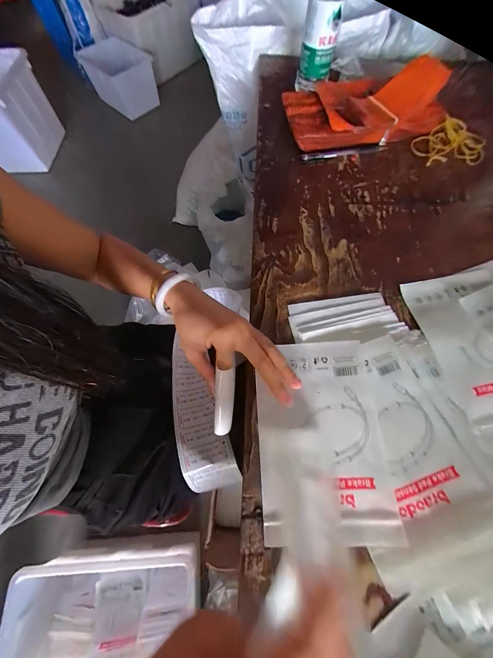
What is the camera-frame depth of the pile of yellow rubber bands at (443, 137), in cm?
41.5
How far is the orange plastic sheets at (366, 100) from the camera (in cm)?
42.4
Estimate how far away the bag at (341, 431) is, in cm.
25.2
